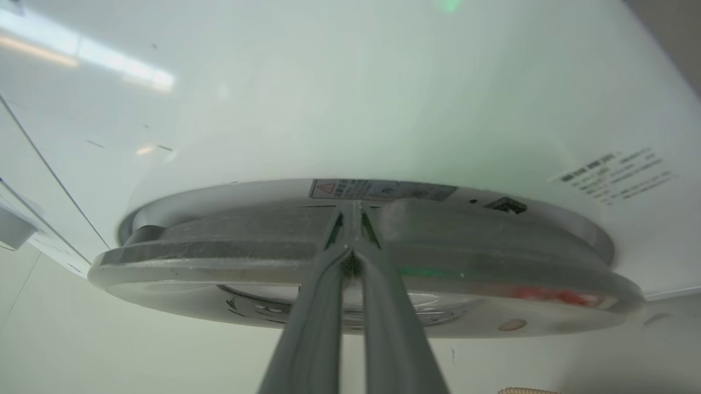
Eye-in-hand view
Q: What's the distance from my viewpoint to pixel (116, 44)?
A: 0.080 metres.
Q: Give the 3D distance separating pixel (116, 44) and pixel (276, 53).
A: 0.049 metres.
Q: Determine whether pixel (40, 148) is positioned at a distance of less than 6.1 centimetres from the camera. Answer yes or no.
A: No.
